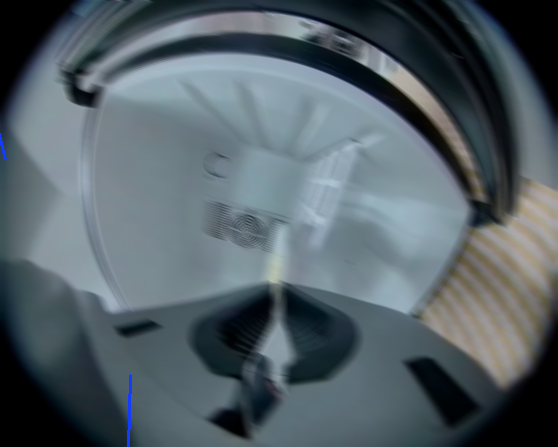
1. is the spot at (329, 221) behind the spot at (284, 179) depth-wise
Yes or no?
No
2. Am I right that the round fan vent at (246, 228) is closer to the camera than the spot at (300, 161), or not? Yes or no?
No
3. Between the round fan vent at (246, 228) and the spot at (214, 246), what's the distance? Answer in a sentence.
distance from the round fan vent at (246, 228) to the spot at (214, 246) is roughly 105 mm
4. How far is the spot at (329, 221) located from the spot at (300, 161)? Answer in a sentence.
The estimated distance from the spot at (300, 161) to the spot at (329, 221) is 173 mm.
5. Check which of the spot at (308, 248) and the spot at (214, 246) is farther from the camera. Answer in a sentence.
Between the spot at (214, 246) and the spot at (308, 248), the one that lies farther from the camera is the spot at (214, 246).
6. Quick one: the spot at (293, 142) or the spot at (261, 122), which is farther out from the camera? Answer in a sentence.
When the spot at (261, 122) and the spot at (293, 142) are compared by camera distance, the farther is the spot at (293, 142).
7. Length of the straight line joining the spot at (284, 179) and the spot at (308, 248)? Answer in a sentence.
Taking depth into account, the spot at (284, 179) and the spot at (308, 248) are 169 mm apart.
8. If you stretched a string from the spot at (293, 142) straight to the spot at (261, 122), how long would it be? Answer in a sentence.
Between the spot at (293, 142) and the spot at (261, 122), the distance is 50 mm.
